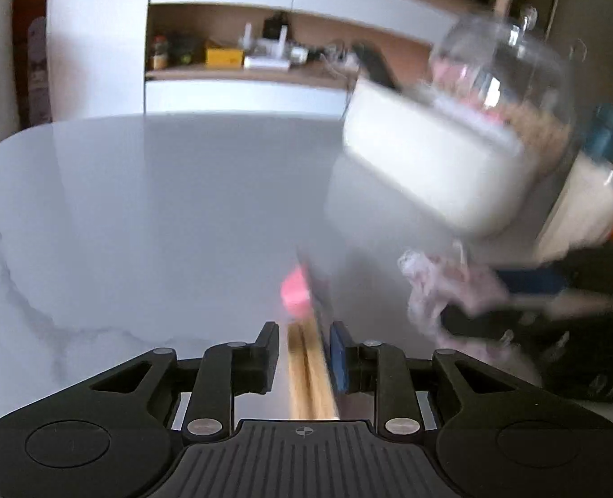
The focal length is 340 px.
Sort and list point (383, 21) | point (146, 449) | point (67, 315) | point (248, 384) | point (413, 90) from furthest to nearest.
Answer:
point (383, 21) > point (413, 90) > point (67, 315) > point (248, 384) > point (146, 449)

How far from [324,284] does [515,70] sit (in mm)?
410

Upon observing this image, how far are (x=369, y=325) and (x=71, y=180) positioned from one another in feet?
0.863

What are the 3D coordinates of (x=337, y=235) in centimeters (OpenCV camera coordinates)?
(2.2, -1.0, 24.0)

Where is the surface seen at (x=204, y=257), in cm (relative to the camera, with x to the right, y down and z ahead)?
(-6.2, 0.5, 19.7)

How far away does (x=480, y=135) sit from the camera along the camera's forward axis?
0.896ft

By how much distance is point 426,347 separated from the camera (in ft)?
0.570

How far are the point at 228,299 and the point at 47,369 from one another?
0.351ft

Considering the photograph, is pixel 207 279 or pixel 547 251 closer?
pixel 207 279

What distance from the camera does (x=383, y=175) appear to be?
33.7 centimetres

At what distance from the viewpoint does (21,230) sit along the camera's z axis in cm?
17.5

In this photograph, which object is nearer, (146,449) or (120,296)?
(146,449)

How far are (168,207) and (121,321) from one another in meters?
0.104

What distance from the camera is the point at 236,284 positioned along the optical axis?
186 millimetres

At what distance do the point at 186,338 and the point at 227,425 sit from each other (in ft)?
0.341

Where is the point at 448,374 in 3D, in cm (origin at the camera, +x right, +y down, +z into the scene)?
(3.7, 3.3, 7.6)

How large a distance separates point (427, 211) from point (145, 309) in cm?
25.2

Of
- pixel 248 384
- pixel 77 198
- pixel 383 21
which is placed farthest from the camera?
pixel 383 21

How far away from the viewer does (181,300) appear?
0.556 feet

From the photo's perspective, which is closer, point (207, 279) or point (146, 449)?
point (146, 449)

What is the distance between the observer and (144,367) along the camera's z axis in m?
0.080

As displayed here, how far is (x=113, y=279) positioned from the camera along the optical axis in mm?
168

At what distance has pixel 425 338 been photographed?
180 mm
